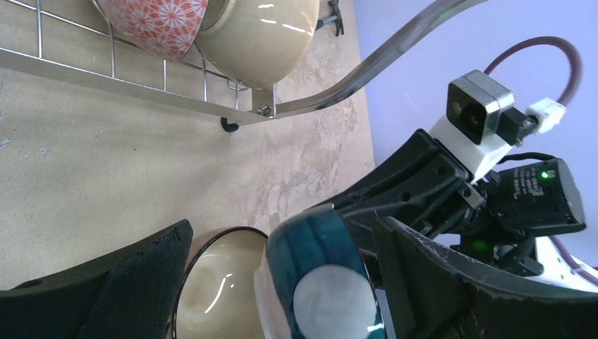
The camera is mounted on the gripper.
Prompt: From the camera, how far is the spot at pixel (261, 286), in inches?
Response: Somewhere near 7.3 in.

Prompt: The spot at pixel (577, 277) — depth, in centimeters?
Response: The depth is 35.2 cm.

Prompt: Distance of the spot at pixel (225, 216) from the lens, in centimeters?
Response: It's 34.0 cm away.

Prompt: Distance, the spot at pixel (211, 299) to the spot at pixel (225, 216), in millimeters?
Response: Around 89 mm.

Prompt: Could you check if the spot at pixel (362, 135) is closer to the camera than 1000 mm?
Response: yes

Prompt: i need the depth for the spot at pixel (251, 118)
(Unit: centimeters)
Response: Close to 30.4 cm.

